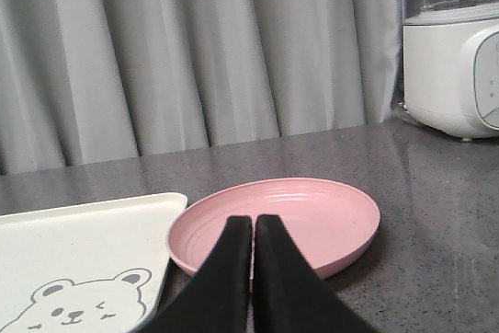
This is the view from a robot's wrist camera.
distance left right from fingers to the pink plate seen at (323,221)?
Right: 0.072 meters
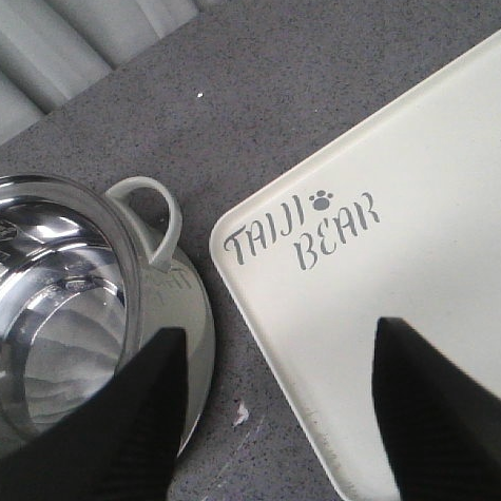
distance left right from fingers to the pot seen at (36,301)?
Left: 0.201 meters
